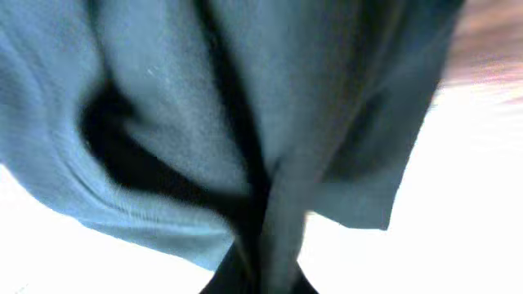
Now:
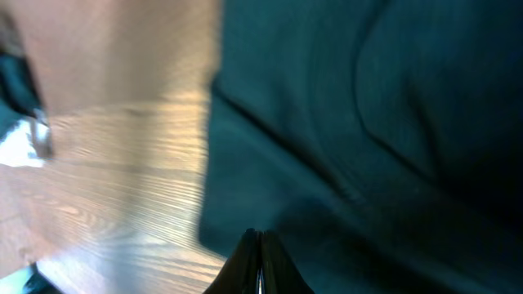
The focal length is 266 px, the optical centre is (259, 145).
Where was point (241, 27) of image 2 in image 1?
out of view
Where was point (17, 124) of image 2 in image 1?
out of view
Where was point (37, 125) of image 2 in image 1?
out of view
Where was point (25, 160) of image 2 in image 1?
out of view
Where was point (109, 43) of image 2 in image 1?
out of view
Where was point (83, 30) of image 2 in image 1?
out of view
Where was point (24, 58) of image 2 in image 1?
out of view
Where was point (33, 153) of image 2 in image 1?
out of view
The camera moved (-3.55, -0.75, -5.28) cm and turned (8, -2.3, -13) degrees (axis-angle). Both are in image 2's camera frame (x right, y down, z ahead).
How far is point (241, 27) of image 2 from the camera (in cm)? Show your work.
Same point in image 1: out of view, so can't triangulate
Depth by eye ≈ 18.7 cm
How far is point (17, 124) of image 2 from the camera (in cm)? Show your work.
Same point in image 1: out of view, so can't triangulate
Depth by eye ≈ 43.8 cm
